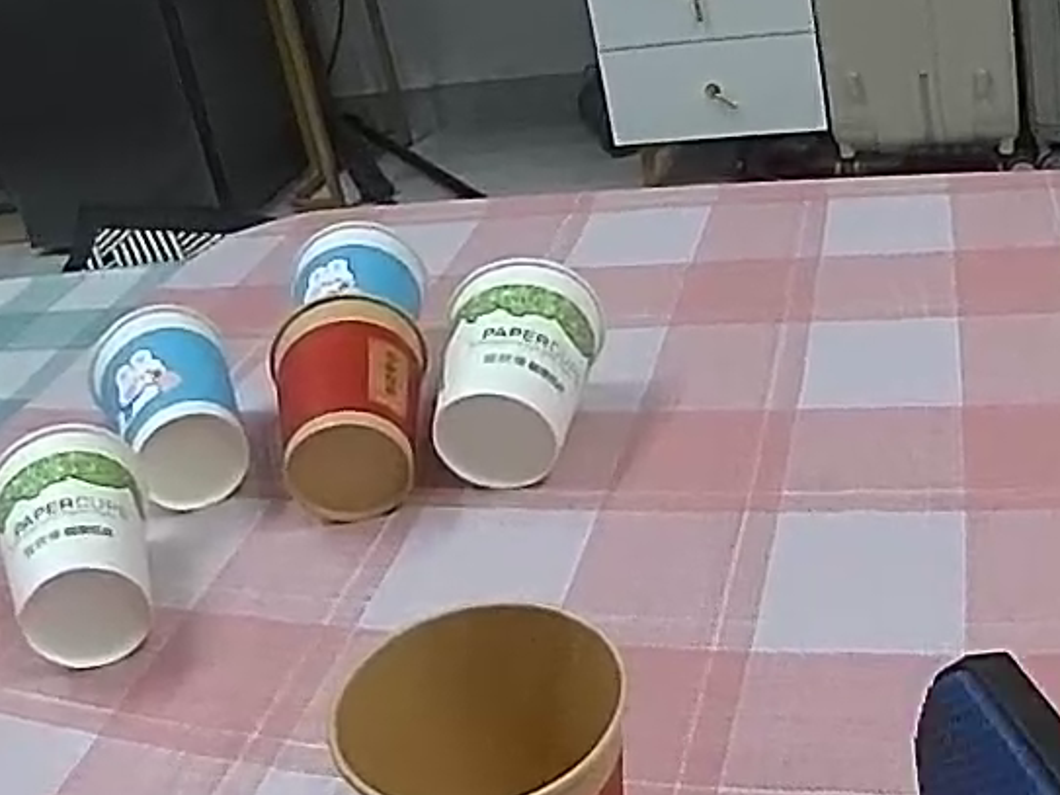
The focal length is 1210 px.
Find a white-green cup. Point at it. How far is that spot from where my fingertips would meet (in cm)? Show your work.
Where the fingertips would meet: at (434, 666), depth ≈ 12.9 cm
White-green cup: at (528, 329), depth ≈ 55.2 cm
Forward = object depth - fingertip depth = 55.2 - 12.9 = 42.3 cm
Right of the fingertips ≈ 4.7 cm
Down from the fingertips ≈ -3.9 cm
Straight-line distance = √(forward² + right² + down²) = √(42.3² + 4.7² + (-3.9)²) = 42.7 cm
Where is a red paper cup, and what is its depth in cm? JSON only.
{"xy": [485, 725], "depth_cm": 32.8}
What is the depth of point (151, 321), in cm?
61.7
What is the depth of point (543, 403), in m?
0.53
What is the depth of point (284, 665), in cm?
47.1
